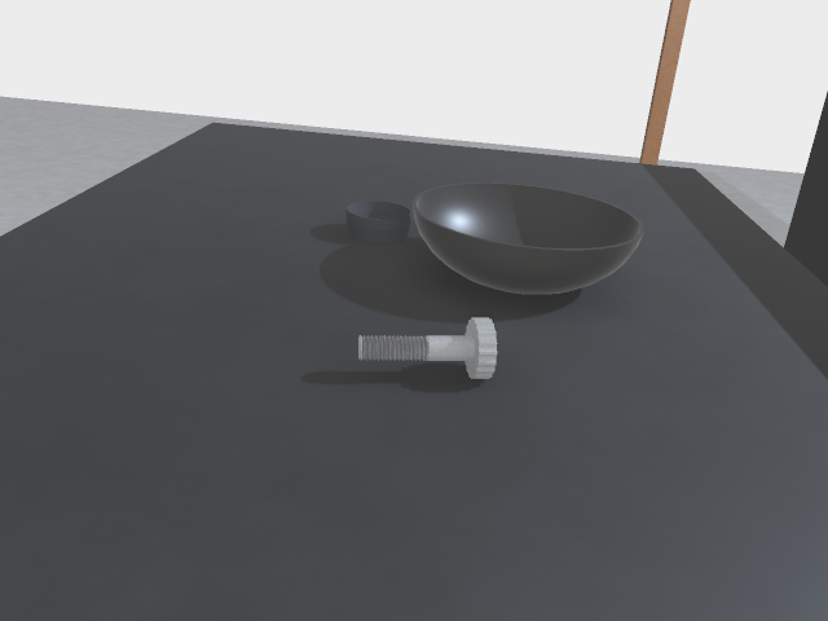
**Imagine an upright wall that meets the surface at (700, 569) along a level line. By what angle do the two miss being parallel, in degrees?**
90

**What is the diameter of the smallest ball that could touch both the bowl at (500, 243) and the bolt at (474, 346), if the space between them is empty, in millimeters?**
86

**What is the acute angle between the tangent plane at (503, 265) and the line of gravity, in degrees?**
27

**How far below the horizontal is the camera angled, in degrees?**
23

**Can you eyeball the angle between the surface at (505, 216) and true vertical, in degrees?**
37

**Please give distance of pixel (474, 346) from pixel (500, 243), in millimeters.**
113

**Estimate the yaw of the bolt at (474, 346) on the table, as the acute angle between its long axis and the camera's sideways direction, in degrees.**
9

